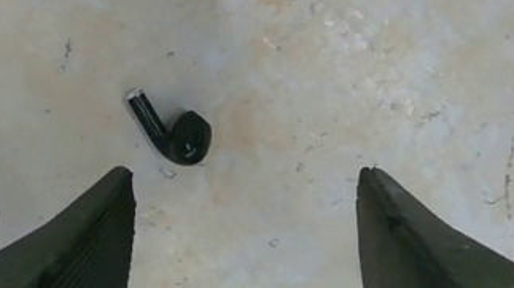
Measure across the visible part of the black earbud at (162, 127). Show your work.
Actual size ≈ 2.7 cm
Endpoints: (135, 117), (209, 147)
Size in pixels = √((209 − 135)² + (147 − 117)²) = 80 px
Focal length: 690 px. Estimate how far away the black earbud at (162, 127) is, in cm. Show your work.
Depth = focal length × actual size / size in pixels = 690 × 2.7 / 80 = 23.3 cm
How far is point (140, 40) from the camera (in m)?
0.23
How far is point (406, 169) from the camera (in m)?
0.26
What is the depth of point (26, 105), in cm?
22.4
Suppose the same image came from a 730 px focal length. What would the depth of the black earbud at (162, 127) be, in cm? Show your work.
Depth = focal length × actual size / size in pixels = 730 × 2.7 / 80 = 24.6 cm
